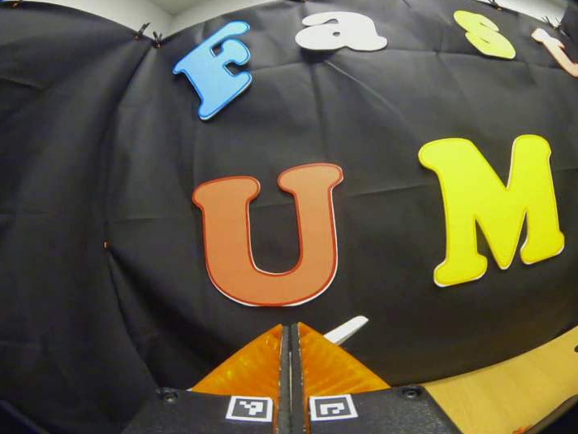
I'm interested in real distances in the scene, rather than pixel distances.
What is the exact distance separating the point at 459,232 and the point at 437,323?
7.54 inches

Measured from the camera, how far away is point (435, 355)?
37.0 centimetres

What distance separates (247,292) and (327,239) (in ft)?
0.60

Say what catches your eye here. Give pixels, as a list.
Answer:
- wooden worktop (519,394)

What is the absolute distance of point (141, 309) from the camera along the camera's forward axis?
19.37 inches

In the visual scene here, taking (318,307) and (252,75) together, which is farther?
(252,75)

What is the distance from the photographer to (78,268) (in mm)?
429

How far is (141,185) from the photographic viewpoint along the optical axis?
530 mm

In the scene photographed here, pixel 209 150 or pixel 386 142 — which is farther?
pixel 209 150

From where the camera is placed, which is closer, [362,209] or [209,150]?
[362,209]

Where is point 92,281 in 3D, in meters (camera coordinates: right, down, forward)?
(-0.452, 0.167, 0.454)

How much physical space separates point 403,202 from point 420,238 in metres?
0.08

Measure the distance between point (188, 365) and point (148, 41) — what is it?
3.776ft

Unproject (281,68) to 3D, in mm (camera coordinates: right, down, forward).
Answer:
(-21, -410, 537)

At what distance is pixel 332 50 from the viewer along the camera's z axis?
0.52 meters

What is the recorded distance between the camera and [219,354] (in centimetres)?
46.6

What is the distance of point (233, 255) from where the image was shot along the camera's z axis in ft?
1.54

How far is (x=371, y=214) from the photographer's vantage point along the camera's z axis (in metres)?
0.43
